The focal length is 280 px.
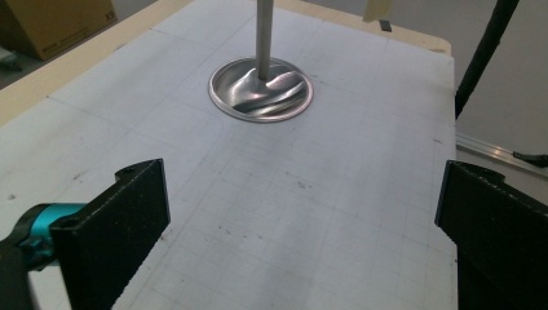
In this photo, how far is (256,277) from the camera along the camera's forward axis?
241 mm

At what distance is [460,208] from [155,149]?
30.7 centimetres

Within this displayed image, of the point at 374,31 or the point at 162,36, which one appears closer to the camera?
the point at 162,36

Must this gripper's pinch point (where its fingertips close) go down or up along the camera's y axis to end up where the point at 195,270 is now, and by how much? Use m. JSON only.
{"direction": "down", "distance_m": 0.092}

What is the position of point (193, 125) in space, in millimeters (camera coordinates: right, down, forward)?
(-99, -36, 344)

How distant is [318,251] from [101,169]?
0.781 ft

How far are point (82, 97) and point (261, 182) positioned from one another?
0.263 meters

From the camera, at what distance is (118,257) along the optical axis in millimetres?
68

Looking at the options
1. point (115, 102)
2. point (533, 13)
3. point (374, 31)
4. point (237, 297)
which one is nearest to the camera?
point (237, 297)

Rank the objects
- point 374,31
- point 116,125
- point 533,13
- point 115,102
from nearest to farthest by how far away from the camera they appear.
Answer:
point 116,125 → point 115,102 → point 374,31 → point 533,13

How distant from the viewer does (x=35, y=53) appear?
136.2 centimetres

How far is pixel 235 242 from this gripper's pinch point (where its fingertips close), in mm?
169

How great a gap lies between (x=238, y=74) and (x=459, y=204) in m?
0.373

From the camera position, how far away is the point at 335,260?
25.6cm

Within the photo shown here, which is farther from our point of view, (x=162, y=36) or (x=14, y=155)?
(x=162, y=36)

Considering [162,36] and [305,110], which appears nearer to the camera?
[305,110]

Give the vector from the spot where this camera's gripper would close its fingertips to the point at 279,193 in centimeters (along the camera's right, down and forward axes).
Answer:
(-0.4, 3.3, 18.2)

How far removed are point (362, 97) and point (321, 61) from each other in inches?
3.92

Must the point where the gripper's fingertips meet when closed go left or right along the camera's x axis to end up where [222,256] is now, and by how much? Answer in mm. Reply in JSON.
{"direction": "left", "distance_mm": 55}

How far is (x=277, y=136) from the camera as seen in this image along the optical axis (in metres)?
0.345

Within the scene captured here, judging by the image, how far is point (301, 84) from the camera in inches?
15.94

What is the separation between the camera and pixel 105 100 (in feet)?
1.182

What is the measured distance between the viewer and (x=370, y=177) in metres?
0.317

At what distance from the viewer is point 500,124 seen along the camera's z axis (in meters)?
1.274

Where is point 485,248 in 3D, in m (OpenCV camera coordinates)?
(0.047, 0.021, 0.062)

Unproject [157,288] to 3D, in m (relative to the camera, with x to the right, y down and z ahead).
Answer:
(-0.096, 0.110, 0.229)

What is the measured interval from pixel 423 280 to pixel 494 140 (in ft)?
4.522
